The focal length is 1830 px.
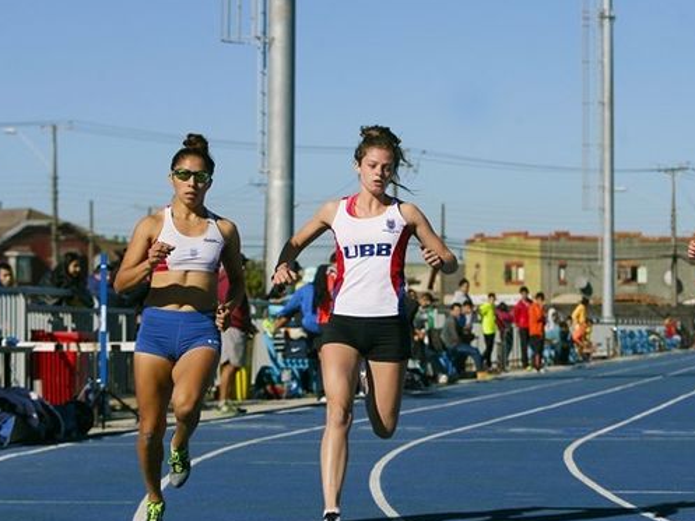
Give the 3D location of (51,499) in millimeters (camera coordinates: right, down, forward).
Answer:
(-1799, 1451, 11213)

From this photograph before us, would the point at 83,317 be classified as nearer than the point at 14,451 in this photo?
No

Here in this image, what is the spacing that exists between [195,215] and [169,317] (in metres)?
0.56

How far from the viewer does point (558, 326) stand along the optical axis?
4827 centimetres

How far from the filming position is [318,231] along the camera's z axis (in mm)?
9256

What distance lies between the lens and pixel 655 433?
17803 millimetres

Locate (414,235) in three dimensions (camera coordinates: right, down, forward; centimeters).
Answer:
(33, -13, 911)

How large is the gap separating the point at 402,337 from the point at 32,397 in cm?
787

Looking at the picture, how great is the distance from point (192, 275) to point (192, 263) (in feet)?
0.21

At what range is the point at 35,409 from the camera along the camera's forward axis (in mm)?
15946

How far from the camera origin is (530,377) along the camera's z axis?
1417 inches

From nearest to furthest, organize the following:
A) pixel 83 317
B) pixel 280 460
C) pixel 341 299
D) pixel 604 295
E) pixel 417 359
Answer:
pixel 341 299 → pixel 280 460 → pixel 83 317 → pixel 417 359 → pixel 604 295

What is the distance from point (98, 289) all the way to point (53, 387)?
2641 mm

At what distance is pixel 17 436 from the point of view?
15790mm

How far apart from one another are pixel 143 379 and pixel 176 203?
35.8 inches

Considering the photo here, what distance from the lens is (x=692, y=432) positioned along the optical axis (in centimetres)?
1801

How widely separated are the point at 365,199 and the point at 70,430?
8005 millimetres

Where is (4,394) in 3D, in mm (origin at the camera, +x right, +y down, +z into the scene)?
(-2953, 1156, 15918)

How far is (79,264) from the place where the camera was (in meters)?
22.3

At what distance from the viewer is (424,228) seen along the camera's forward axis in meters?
9.06

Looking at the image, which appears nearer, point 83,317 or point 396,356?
point 396,356

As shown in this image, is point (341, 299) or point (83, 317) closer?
point (341, 299)

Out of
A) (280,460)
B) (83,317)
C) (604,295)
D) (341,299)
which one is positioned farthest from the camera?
(604,295)
